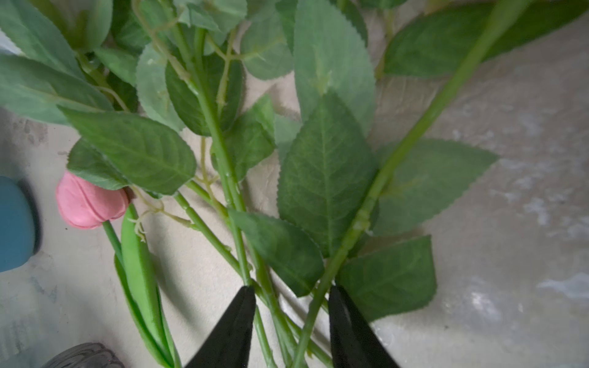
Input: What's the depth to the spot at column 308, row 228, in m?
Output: Looks like 0.089 meters.
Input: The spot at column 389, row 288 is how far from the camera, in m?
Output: I'd estimate 0.085 meters.
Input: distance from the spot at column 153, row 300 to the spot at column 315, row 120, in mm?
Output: Straight line: 156 millimeters.
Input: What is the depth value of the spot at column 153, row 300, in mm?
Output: 142 millimeters, roughly.
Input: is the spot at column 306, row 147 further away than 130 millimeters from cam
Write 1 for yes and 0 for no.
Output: 0
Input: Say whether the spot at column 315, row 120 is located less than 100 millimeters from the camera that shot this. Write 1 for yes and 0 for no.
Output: 1
